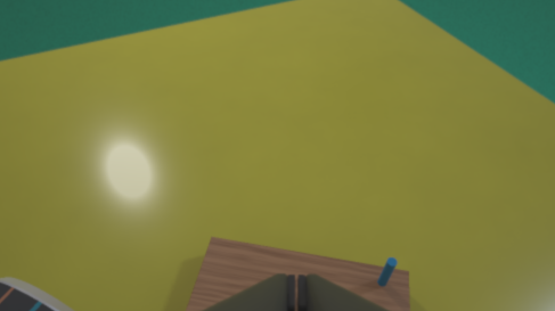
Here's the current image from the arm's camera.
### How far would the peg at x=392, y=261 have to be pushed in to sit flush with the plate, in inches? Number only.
1.0

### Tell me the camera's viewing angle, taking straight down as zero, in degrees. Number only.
45

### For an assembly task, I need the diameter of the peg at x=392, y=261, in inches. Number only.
0.2

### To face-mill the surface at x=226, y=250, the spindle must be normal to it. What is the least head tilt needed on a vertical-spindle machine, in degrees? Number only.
0

